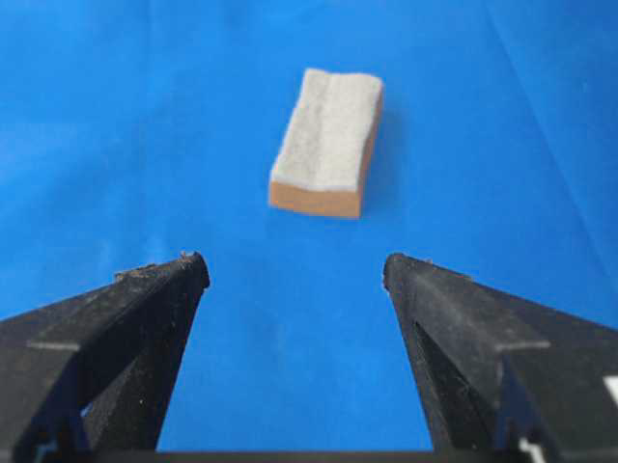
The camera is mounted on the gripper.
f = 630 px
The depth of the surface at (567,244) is 38cm.
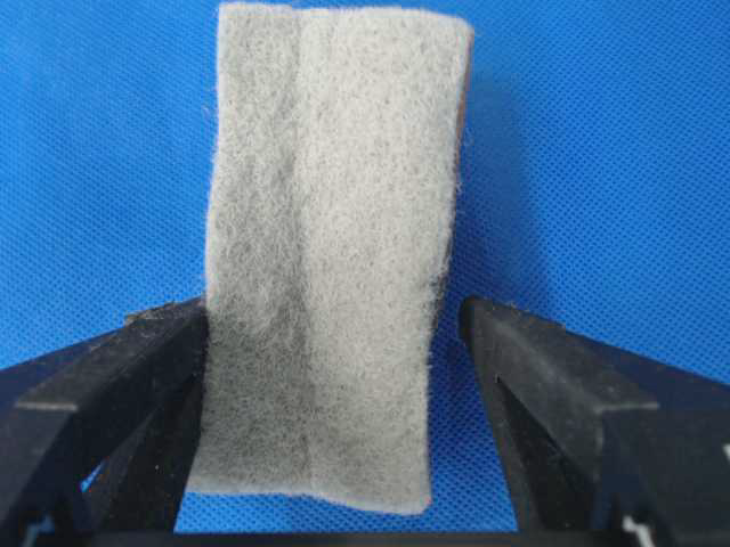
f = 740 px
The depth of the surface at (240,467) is 16cm.
